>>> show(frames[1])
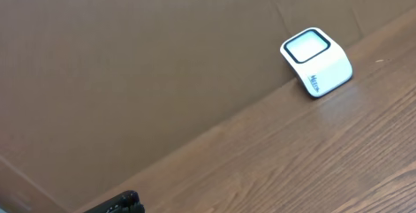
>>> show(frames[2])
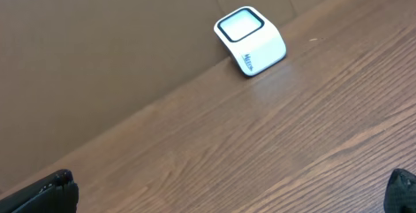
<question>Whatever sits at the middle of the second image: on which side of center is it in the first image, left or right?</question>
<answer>right</answer>
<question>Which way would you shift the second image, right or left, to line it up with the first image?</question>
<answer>right</answer>
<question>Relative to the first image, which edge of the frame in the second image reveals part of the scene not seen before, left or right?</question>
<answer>right</answer>
